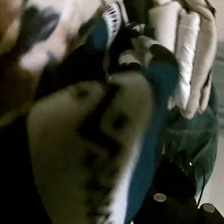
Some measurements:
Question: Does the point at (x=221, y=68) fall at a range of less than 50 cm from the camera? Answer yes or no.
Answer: No

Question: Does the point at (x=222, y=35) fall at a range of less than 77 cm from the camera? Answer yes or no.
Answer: No

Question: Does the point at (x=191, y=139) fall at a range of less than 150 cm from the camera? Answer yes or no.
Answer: Yes

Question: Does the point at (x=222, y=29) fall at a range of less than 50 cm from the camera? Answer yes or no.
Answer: No

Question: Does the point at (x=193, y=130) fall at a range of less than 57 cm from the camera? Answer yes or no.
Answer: No

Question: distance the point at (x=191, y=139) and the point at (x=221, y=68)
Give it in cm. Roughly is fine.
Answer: 91

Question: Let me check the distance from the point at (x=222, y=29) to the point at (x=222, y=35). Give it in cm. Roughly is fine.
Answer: 5

